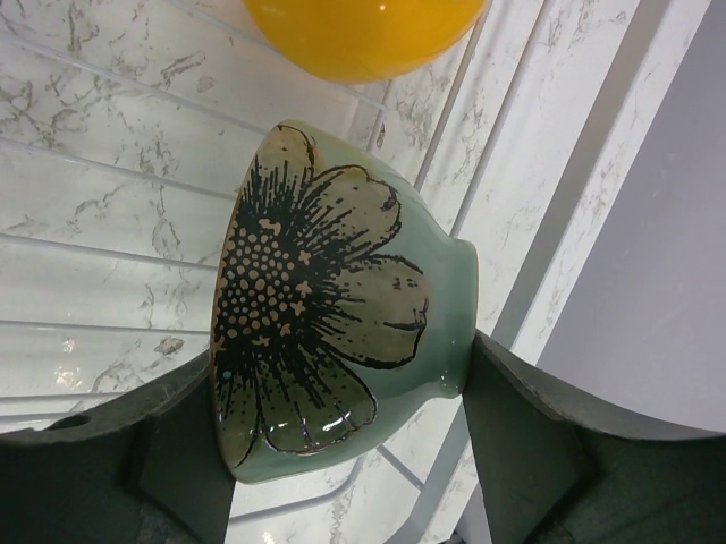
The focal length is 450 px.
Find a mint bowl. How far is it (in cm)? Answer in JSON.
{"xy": [340, 306], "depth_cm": 10.7}
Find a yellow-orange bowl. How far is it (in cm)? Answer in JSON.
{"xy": [363, 28], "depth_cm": 14.4}
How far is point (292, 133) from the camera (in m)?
0.117
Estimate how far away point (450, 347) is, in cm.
12.0
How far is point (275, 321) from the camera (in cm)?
10.4
